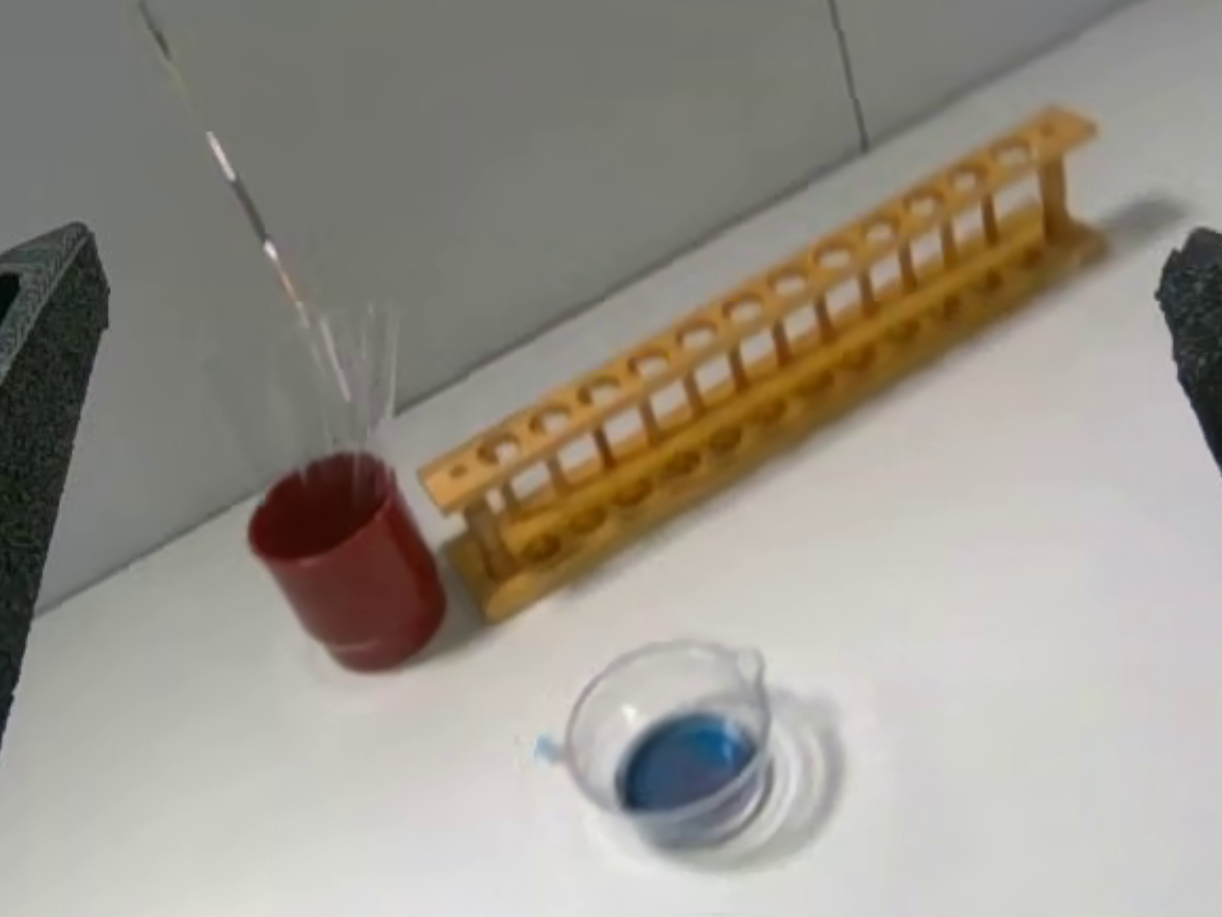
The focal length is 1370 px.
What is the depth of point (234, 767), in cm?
68.5
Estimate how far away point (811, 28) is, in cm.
89.0
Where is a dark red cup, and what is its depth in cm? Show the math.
Location: (334, 533)
Edge pixels: (301, 468), (399, 663)
Size in the image = sqrt((399 - 301)^2 + (663 - 468)^2) = 218 px
True size: about 11.3 cm
Distance from the camera = focal length * true size / size in the image = 1370 * 11.3 / 218 = 71.0 cm
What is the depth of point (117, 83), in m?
0.739
